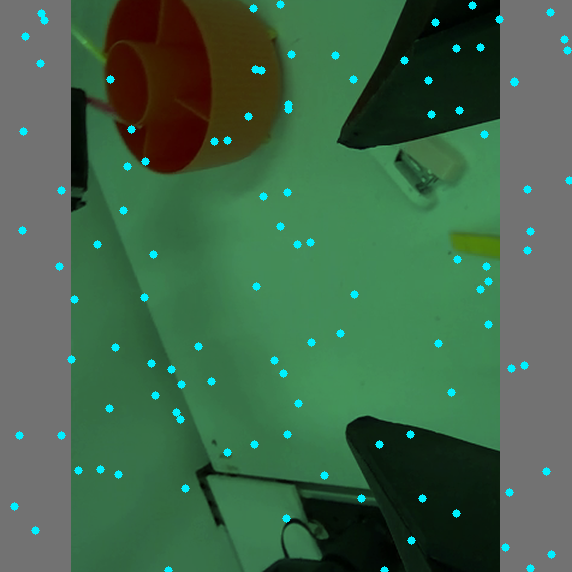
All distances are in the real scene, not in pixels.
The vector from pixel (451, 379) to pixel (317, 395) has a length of 0.158 m.
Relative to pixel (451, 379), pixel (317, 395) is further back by 0.114 m.
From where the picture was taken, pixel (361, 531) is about 0.477 m away.
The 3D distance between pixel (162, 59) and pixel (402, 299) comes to 0.267 m.
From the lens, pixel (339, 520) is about 0.536 m away.
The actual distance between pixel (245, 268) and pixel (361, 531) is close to 0.291 m.
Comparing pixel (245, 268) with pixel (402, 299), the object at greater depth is pixel (245, 268).
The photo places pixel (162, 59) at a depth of 0.349 m.
